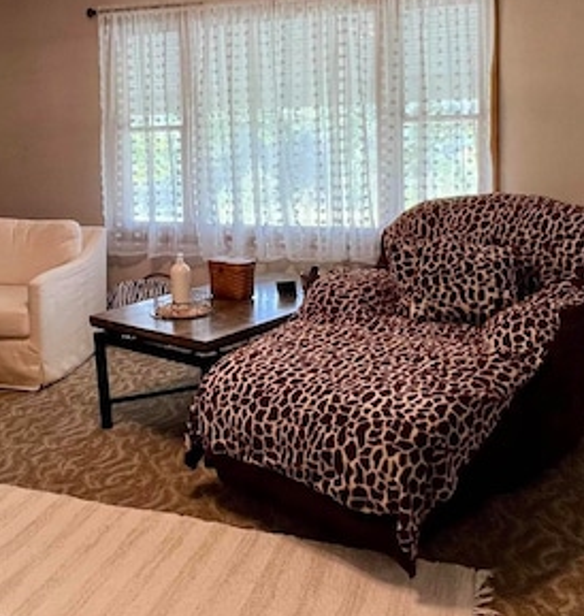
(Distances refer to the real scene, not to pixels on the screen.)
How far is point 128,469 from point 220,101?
2.72 metres

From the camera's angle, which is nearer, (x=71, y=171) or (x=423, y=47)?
(x=423, y=47)

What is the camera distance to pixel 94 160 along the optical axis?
5.79 meters

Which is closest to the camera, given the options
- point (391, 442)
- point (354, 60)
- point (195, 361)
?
point (391, 442)

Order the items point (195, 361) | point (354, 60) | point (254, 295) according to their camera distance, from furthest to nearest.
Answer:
point (354, 60) → point (254, 295) → point (195, 361)

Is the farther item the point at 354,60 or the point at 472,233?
the point at 354,60

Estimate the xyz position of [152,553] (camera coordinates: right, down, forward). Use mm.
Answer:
(-421, 739, 2592)

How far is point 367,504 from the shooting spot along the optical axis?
7.91ft

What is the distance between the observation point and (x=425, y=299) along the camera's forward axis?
3.59 m

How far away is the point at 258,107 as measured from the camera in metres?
5.21

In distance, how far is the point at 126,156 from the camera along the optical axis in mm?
5604

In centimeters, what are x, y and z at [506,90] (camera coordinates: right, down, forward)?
(109, -110, 476)

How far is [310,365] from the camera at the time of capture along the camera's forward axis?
2850mm

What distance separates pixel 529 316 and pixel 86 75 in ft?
12.4

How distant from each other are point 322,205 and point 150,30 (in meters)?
1.53

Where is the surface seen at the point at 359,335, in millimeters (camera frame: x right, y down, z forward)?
(238, 107, 3239)

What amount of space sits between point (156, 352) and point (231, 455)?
0.81 meters

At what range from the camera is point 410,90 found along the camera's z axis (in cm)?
489

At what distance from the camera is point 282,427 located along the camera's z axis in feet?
8.70

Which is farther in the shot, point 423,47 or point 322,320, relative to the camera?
point 423,47

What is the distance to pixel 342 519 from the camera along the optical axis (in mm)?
2538

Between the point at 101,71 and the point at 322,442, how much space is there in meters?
3.83

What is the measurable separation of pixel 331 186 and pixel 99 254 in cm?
136
